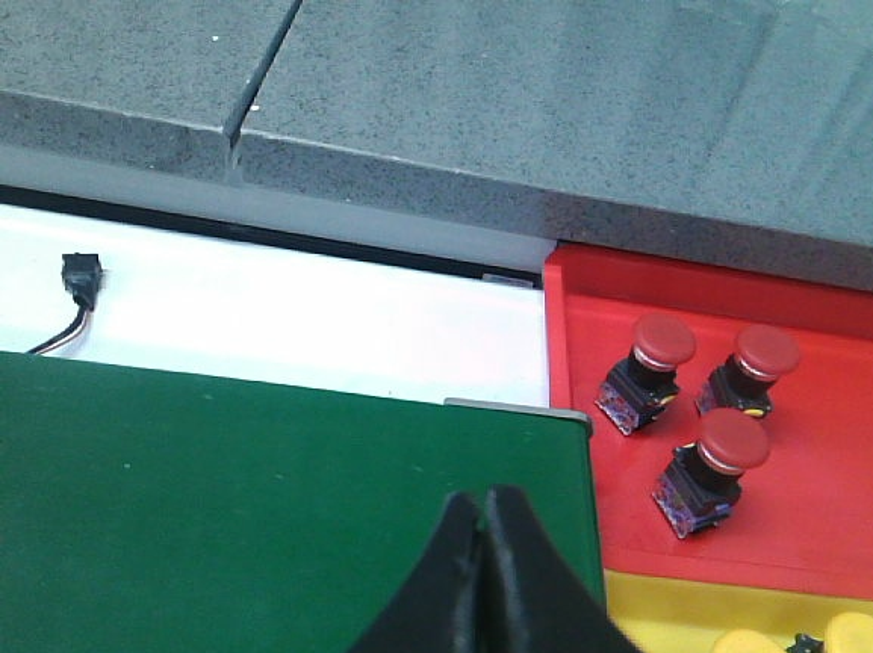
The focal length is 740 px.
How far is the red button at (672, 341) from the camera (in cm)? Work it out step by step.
True size: about 3.6 cm
Edge pixels: (634, 341), (695, 341)
Size in pixels = 695 - 634 = 61 px
Distance from the camera = focal length * true size / size in pixels = 740 * 3.6 / 61 = 43.7 cm
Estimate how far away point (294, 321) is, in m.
0.488
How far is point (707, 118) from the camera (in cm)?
58.5
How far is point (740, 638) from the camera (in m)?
0.314
